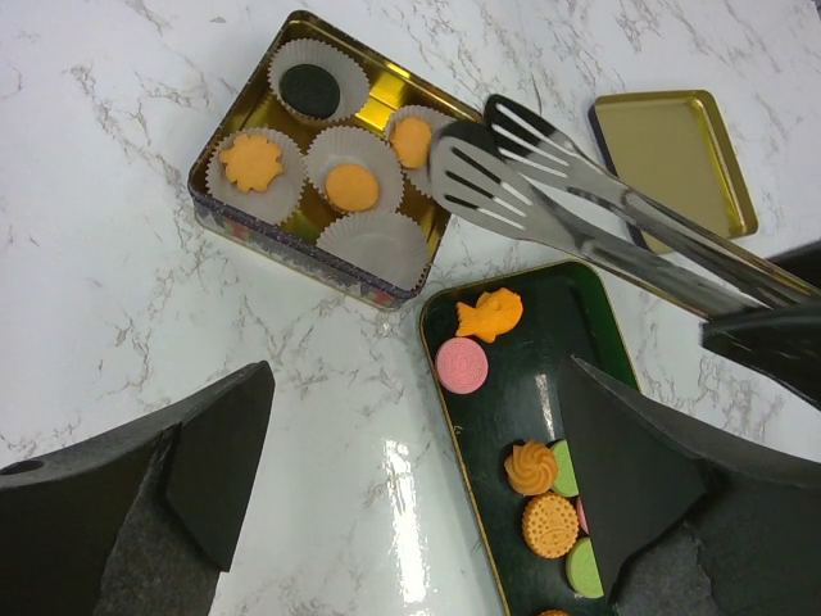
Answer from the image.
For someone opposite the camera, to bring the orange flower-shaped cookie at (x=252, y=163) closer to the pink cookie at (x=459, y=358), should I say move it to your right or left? left
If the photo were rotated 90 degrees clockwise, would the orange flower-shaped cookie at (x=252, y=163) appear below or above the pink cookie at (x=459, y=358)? above
